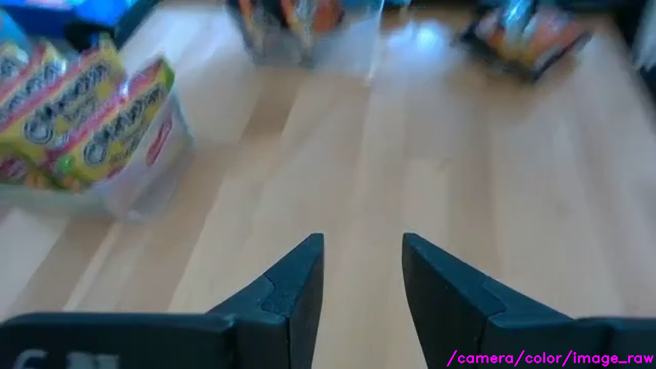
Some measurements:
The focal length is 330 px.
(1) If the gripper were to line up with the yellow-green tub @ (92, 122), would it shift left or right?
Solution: left
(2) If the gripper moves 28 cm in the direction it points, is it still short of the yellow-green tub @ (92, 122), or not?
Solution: No
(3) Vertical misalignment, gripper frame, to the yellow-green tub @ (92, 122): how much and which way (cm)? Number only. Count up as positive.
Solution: +1.5
